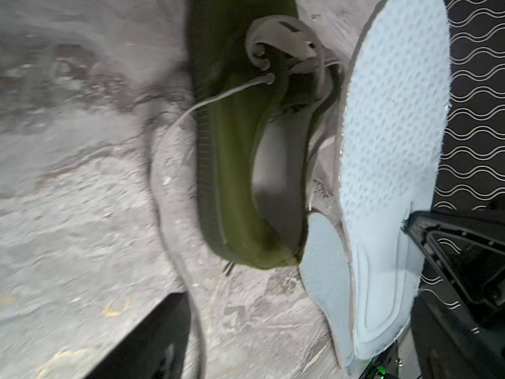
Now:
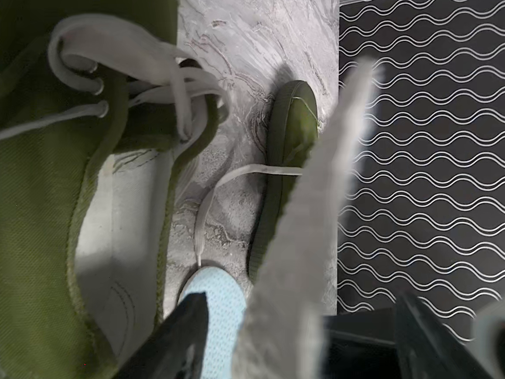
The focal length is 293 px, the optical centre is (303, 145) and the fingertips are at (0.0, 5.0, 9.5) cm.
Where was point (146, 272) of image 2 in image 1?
[292, 194]
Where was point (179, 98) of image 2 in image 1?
[319, 67]
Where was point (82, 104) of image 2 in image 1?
[257, 76]
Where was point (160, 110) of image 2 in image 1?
[301, 78]
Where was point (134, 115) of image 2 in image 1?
[290, 81]
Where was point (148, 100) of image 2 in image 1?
[295, 72]
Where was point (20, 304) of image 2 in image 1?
[231, 200]
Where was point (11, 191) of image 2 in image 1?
[224, 131]
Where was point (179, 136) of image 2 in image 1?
[316, 96]
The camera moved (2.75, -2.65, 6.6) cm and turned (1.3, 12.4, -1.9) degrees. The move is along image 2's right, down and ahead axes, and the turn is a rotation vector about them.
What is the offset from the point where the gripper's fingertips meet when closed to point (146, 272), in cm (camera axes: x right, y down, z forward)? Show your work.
In image 1: (292, 194)
Lens distortion: small
Corrected for the turn = (292, 194) rotated by (-1.3, -12.4, 1.9) degrees = (225, 201)
Disparity in x = 225 - 146 = 79 px
Pixels from centre = 225 - 303 = -78 px
Depth = (focal length * move right - pixels from centre * move ahead) / disparity = (293 * 2.75 - (-78) * 6.6) / 79 = (805.75 - (-514.8)) / 79 = 1320.55 / 79 = 16.7 cm
Right of the camera ~ -8.9 cm
Down from the camera ~ 6.8 cm
Offset = (right, down, depth) - fingertips = (-8.9, 6.8, 16.7) - (0.0, 5.0, 9.5) = (-8.9, 1.8, 7.2) cm
Between the fingers? no
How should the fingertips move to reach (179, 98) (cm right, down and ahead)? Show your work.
In image 1: (319, 67)
Lens distortion: small
Corrected for the turn = (319, 67) rotated by (-1.3, -12.4, 1.9) degrees = (258, 73)
Disparity in x = 258 - 179 = 79 px
Pixels from centre = 258 - 303 = -45 px
Depth = (focal length * move right - pixels from centre * move ahead) / disparity = (293 * 2.75 - (-45) * 6.6) / 79 = (805.75 - (-297)) / 79 = 1102.75 / 79 = 14.0 cm
Right of the camera = (x - centre x) * depth / focal length = (179 - 303) * 14.0 / 293 = -5.9 cm
Down from the camera = (y - centre y) * depth / focal length = (98 - 145) * 14.0 / 293 = -2.2 cm
Offset = (right, down, depth) - fingertips = (-5.9, -2.2, 14.0) - (0.0, 5.0, 9.5) = (-5.9, -7.2, 4.5) cm
Between the fingers? no
